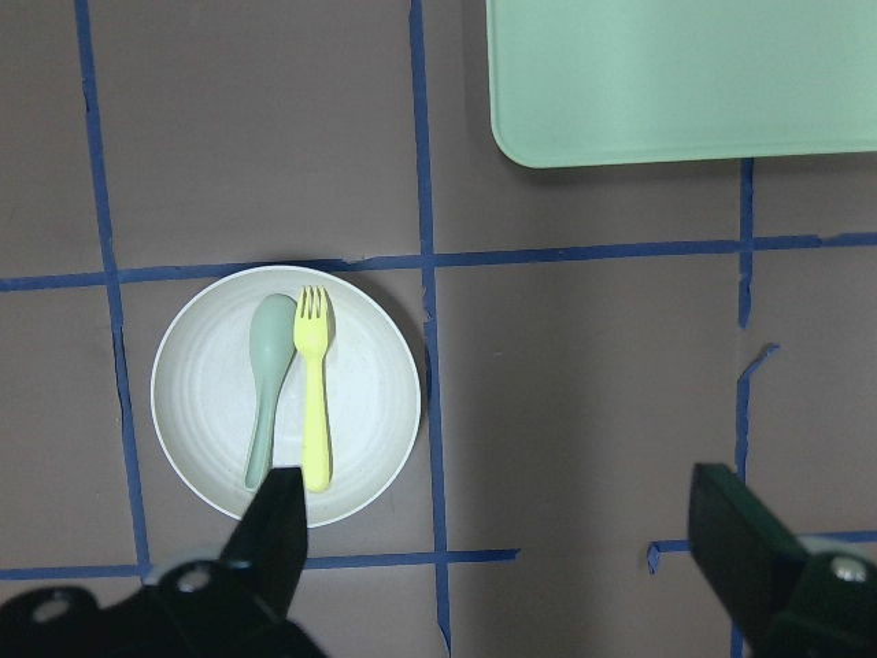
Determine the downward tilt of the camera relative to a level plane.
81 degrees
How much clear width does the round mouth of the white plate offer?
0.189 m
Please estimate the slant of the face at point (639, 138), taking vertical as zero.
88 degrees
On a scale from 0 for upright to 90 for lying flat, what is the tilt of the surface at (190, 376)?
54 degrees
